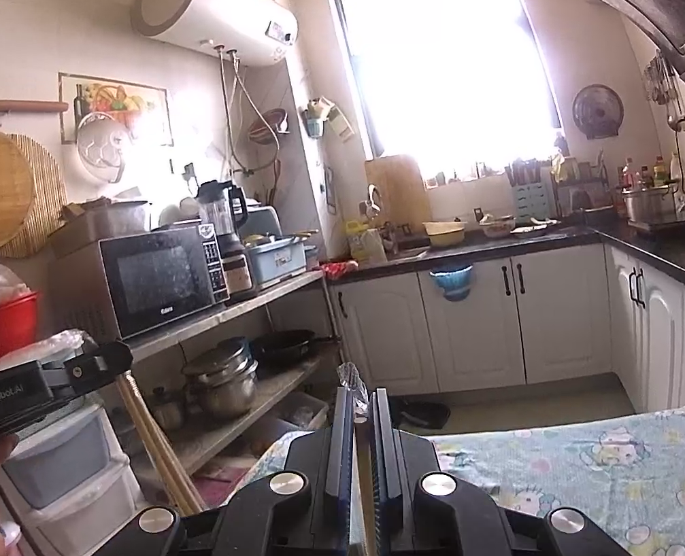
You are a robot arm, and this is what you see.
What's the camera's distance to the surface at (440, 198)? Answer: 7 feet.
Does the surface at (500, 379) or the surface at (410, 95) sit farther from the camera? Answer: The surface at (410, 95).
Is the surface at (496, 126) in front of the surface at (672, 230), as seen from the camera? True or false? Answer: False.
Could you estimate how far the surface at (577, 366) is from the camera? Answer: 5 feet.
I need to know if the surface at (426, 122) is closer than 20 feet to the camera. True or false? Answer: True.
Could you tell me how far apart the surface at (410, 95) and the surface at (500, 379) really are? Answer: 5 feet.
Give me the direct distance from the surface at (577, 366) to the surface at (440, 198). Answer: 4 feet.
